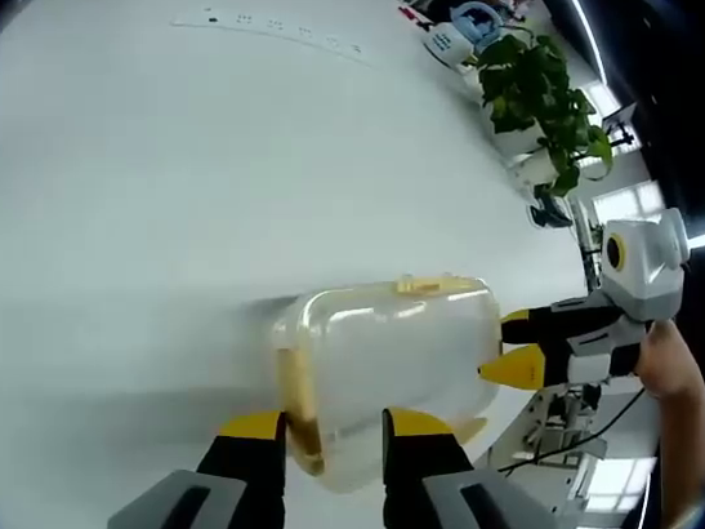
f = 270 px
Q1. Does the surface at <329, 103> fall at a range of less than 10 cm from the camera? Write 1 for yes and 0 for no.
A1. 0

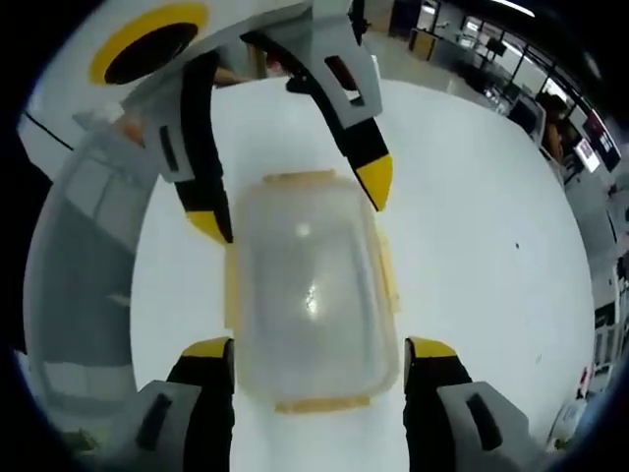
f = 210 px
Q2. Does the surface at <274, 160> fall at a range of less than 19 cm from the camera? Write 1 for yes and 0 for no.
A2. 0

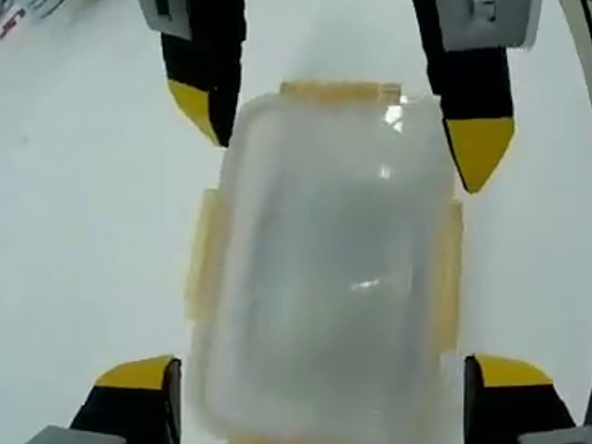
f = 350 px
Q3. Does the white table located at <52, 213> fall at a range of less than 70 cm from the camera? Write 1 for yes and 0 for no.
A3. 1

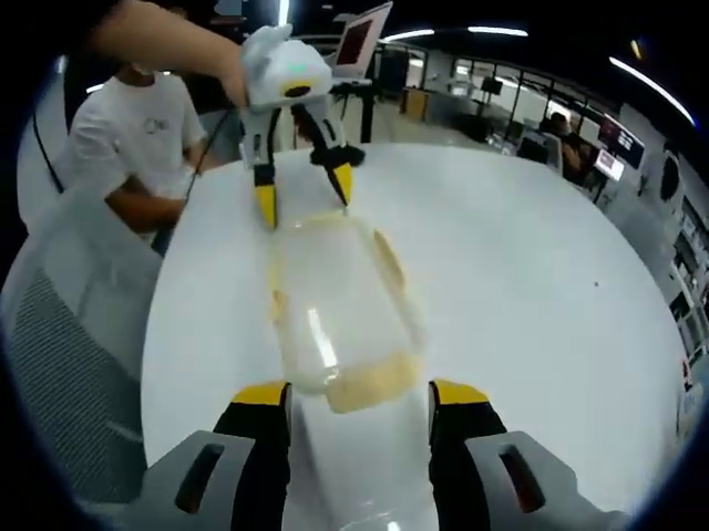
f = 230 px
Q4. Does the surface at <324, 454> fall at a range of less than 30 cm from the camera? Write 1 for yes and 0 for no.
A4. 1

